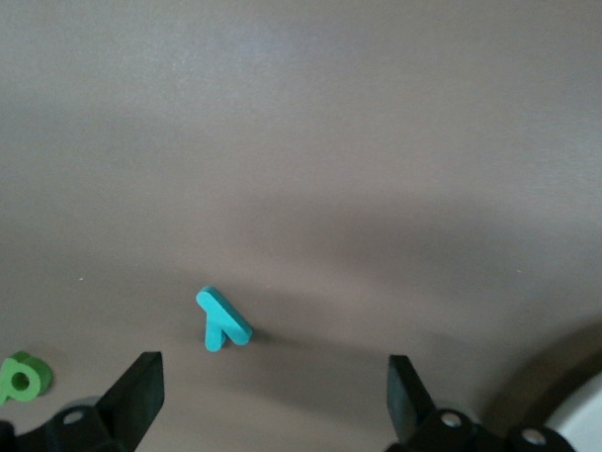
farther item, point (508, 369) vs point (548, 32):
Point (508, 369)
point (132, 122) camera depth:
18.5 cm
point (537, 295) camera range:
18.4 cm
